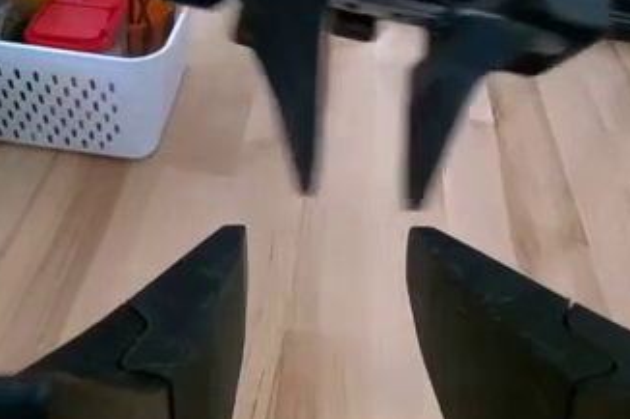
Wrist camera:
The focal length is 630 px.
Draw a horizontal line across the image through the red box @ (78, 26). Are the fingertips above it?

no

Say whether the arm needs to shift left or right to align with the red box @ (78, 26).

left

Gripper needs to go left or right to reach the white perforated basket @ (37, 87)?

left

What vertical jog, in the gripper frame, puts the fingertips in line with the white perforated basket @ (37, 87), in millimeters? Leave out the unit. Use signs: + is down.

35

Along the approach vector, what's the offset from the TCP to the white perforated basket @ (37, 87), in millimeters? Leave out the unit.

257

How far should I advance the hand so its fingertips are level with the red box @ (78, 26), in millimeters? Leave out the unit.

271

